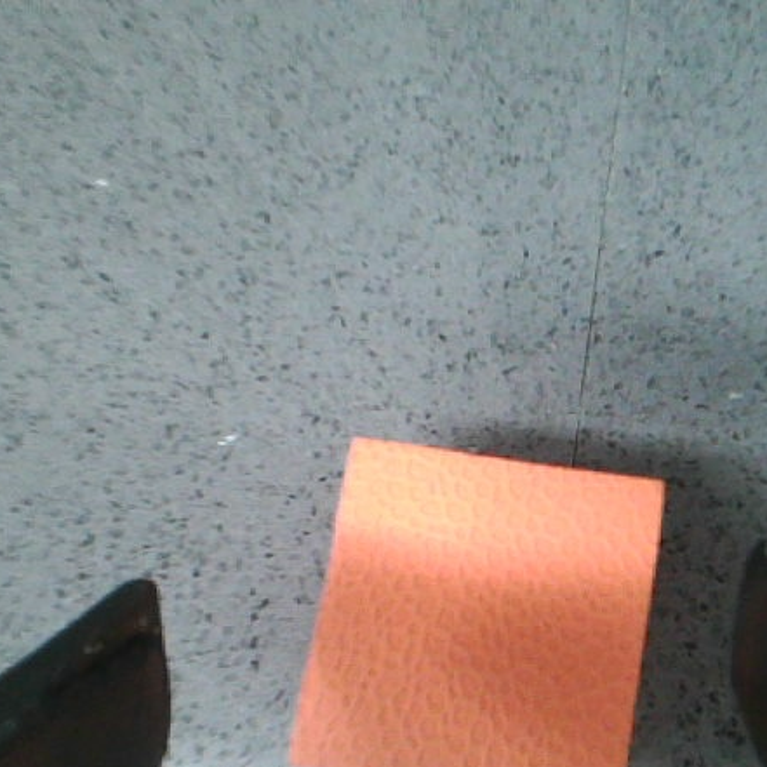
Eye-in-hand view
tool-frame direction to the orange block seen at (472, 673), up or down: down
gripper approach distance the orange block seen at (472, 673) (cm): 3
